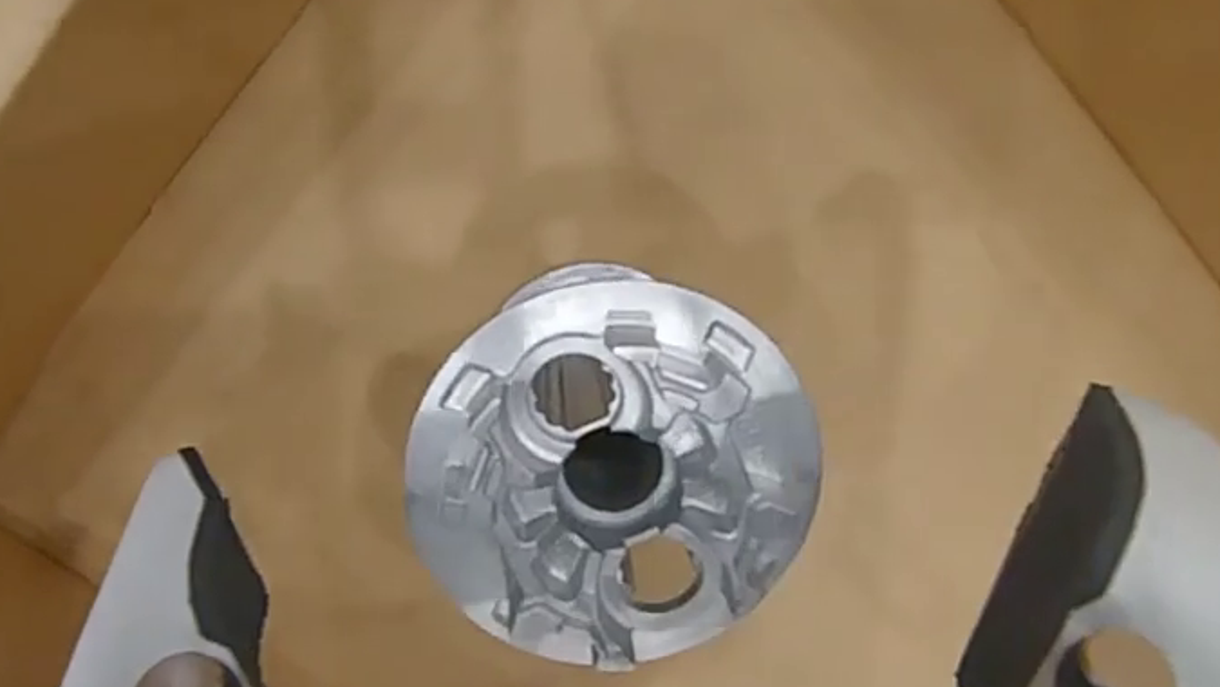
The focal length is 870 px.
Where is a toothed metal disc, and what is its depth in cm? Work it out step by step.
Location: (613, 463)
Edges: (474, 333), (750, 609)
Size in the image = √((750 − 474)² + (609 − 333)²) = 390 px
Real size ≈ 5.7 cm
Depth = focal length × real size ÷ size in the image = 870 × 5.7 ÷ 390 = 12.7 cm
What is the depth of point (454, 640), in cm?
19.3
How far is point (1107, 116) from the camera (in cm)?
16.6
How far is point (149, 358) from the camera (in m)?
0.165
